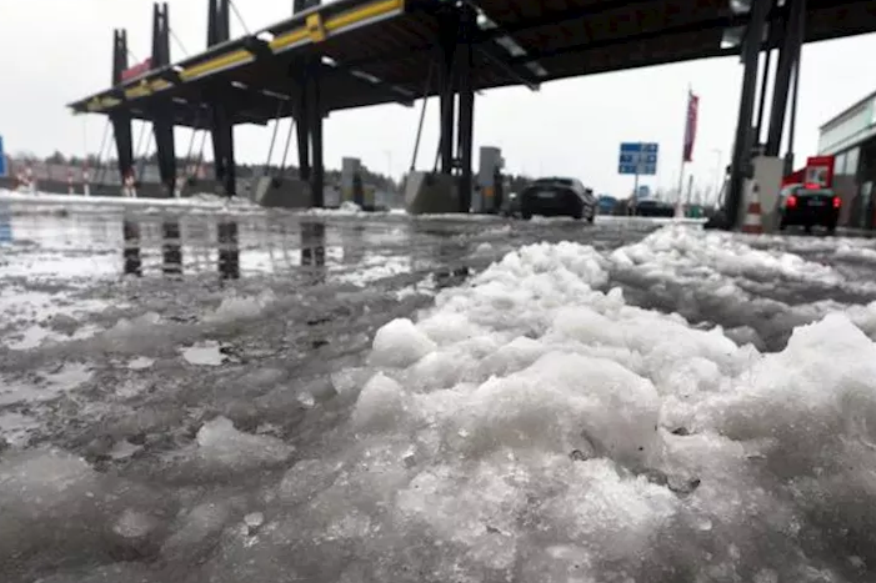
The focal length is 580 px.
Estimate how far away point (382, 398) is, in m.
1.335
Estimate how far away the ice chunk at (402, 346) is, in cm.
181.1
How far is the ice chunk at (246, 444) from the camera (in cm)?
122.1
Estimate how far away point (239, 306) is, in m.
2.558
